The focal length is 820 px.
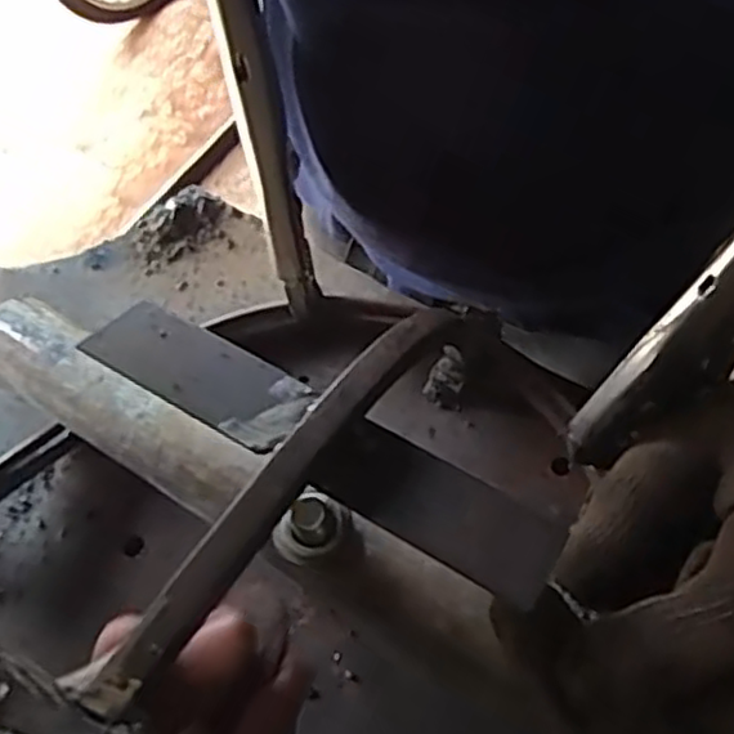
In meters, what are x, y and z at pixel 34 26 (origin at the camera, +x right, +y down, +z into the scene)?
(-0.627, -0.654, 1.623)

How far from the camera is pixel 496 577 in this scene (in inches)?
7.84

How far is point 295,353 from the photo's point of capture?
1.112 ft

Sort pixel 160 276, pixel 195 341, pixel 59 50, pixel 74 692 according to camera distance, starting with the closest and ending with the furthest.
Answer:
pixel 74 692
pixel 195 341
pixel 160 276
pixel 59 50

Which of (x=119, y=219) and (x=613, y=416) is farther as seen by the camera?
(x=119, y=219)

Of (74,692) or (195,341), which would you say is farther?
(195,341)

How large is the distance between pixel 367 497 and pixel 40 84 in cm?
168.4

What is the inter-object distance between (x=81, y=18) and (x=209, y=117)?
38.7 centimetres

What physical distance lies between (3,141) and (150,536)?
147.6 centimetres

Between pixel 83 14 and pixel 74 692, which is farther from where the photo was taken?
pixel 83 14

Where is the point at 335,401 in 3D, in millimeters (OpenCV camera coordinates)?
(-7, 9, 216)

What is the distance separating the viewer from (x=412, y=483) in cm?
21.3

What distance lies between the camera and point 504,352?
0.324 meters

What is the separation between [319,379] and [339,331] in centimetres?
2.1

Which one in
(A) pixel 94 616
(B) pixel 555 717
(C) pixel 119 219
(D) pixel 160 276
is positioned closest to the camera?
(B) pixel 555 717

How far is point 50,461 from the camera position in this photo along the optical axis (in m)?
0.324

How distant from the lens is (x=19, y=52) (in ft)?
5.270

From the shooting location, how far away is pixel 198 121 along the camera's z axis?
1.598 meters

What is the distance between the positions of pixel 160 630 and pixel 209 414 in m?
0.061

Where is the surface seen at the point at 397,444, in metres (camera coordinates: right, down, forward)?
(0.009, 0.020, 0.219)

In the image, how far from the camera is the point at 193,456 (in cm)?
27.6

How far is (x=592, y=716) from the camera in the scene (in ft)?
0.646

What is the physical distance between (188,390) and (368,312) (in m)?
0.122
